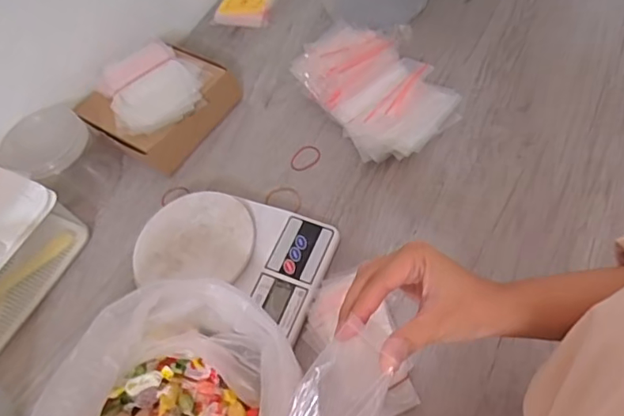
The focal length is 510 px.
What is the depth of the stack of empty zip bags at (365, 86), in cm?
64.3
